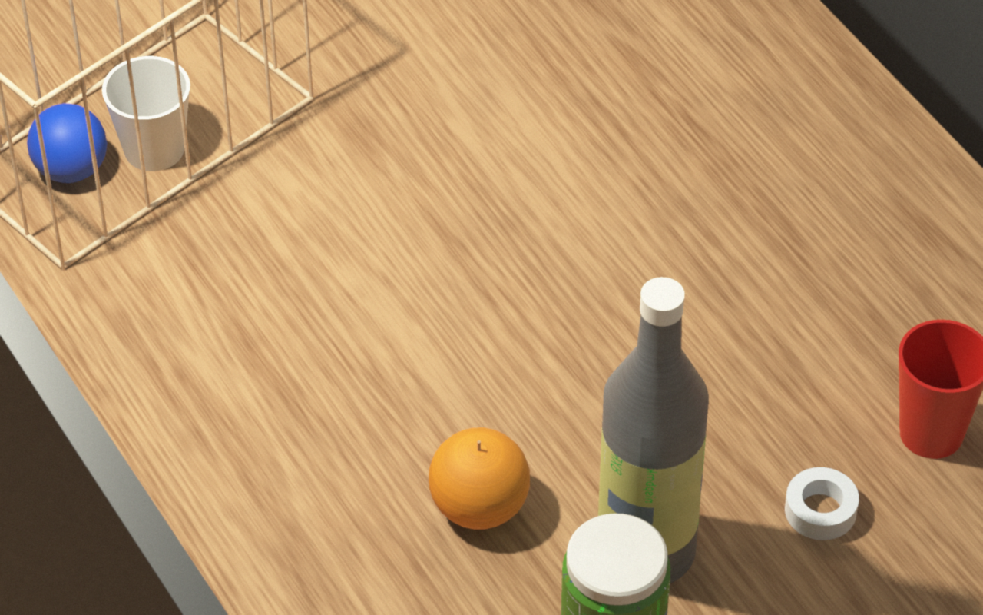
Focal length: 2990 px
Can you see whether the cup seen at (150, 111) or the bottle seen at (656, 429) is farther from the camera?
The cup.

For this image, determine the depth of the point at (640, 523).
213 cm.

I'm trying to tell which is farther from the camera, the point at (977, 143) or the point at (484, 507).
The point at (977, 143).

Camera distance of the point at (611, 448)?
216 cm.

